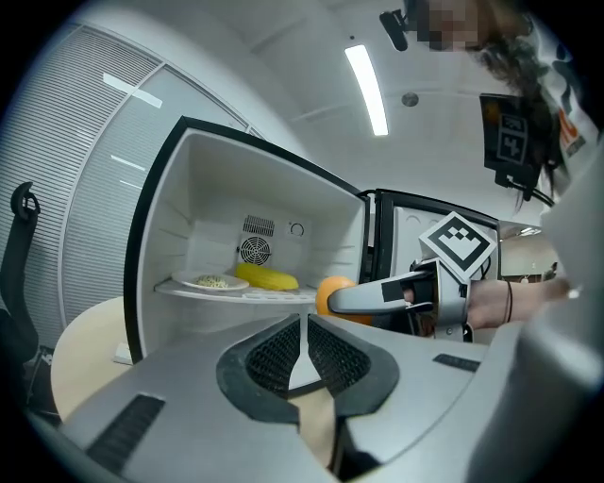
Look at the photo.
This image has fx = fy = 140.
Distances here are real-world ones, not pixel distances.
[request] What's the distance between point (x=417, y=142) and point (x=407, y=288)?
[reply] ~3.39 metres
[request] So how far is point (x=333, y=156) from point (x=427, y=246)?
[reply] ~3.43 metres
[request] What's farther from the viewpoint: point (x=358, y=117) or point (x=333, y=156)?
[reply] point (x=333, y=156)
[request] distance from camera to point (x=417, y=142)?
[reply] ~1.95 metres
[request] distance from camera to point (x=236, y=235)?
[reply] ~0.36 metres
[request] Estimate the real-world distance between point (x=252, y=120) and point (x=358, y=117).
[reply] ~1.68 metres
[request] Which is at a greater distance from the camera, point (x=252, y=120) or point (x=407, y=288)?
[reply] point (x=252, y=120)
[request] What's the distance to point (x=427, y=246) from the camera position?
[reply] ~0.12 metres
